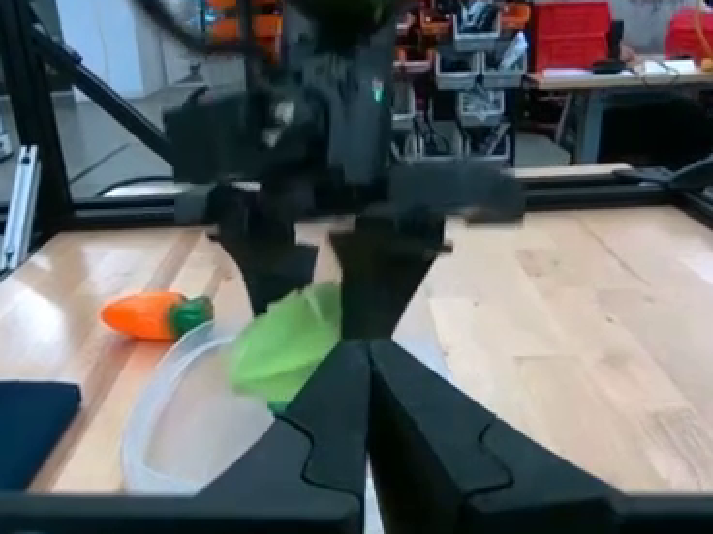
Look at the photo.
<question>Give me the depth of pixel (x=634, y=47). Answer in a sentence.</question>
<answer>Pixel (x=634, y=47) appears at a camera distance of 277.7 centimeters.</answer>
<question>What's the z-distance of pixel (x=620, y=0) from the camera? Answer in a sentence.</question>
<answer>Along the camera's viewing axis, pixel (x=620, y=0) is 272.9 centimeters out.</answer>
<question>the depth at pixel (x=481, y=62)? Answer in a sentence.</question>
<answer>Looking through the camera, pixel (x=481, y=62) is about 260.0 centimeters away.</answer>
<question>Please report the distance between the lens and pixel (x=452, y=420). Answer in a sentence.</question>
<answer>The estimated depth of pixel (x=452, y=420) from the camera is 7.3 centimeters.</answer>
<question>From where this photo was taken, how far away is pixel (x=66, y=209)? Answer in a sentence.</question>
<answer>The camera sees pixel (x=66, y=209) at a depth of 76.2 centimeters.</answer>
